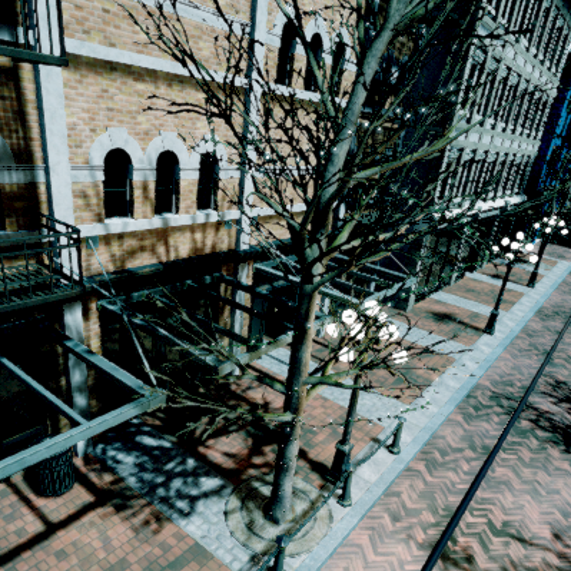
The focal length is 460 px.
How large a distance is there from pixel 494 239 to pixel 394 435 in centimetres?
2008

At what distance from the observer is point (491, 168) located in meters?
21.1

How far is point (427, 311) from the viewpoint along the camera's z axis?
703 inches

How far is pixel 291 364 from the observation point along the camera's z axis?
627 centimetres

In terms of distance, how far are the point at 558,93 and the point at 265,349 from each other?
27.2 meters

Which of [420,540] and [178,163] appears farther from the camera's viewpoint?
[178,163]

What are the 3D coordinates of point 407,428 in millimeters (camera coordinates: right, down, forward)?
(2842, 3376, 10254)

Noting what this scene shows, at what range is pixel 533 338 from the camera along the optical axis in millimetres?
16740

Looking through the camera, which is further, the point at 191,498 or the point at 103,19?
the point at 191,498

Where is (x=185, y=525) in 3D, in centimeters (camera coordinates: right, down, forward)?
(-162, 393, 710)

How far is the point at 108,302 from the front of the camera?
8072 millimetres

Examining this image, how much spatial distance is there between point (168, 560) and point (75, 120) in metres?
6.58

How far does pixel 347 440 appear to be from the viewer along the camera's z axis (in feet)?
26.4

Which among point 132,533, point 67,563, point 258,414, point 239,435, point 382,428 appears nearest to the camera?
point 258,414

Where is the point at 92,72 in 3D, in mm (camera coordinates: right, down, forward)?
(-2737, -2976, 7015)

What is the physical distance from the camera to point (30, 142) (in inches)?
260

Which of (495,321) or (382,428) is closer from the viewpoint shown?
(382,428)

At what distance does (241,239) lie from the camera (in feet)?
33.6

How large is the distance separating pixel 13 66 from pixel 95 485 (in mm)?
6410

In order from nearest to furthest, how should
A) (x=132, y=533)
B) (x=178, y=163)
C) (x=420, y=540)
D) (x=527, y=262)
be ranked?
(x=132, y=533), (x=420, y=540), (x=178, y=163), (x=527, y=262)

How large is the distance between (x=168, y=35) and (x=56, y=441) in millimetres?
6385

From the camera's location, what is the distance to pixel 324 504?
279 inches

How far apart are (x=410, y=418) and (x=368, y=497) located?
306 centimetres
